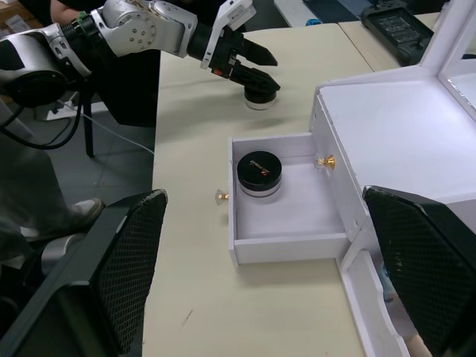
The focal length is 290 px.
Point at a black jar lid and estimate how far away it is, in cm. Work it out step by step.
Position in the image: (258, 170)
Edges: (237, 171), (281, 171)
Span in the image = 281 - 237 = 44 px
Real span ≈ 5.0 cm
Depth = focal length × real span / span in the image = 290 × 5.0 / 44 = 33.0 cm
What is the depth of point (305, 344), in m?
0.27
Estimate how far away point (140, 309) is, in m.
0.08
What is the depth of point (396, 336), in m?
0.21
